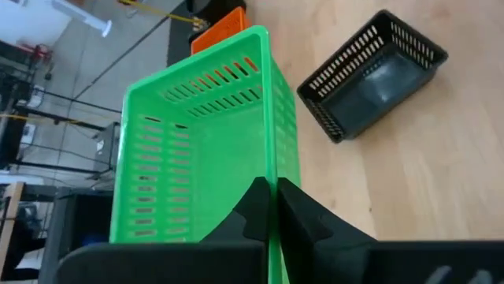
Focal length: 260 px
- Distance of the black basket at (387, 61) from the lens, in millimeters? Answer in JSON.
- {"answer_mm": 366}
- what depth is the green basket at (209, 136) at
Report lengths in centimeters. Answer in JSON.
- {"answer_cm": 20}
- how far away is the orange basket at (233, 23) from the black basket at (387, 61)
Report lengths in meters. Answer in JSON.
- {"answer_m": 0.31}
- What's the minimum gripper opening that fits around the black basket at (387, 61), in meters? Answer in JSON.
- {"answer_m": 0.11}
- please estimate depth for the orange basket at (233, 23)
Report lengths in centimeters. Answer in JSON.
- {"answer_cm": 53}
